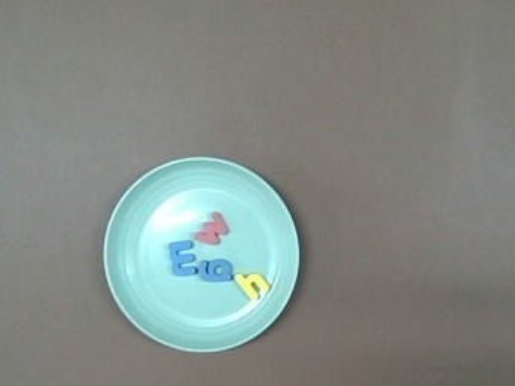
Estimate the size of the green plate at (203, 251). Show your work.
True size ≈ 19.9 cm
Opposite edges: (104, 254), (298, 254)
Size in the image = 298 - 104 = 194 px
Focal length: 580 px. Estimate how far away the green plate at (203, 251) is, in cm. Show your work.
Depth = focal length · true size / size in the image = 580 · 19.9 / 194 = 59.5 cm
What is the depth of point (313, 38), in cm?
59.6
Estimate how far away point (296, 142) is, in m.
0.606
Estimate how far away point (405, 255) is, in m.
0.619
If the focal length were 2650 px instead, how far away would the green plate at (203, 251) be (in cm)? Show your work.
Depth = focal length · true size / size in the image = 2650 · 19.9 / 194 = 271.8 cm
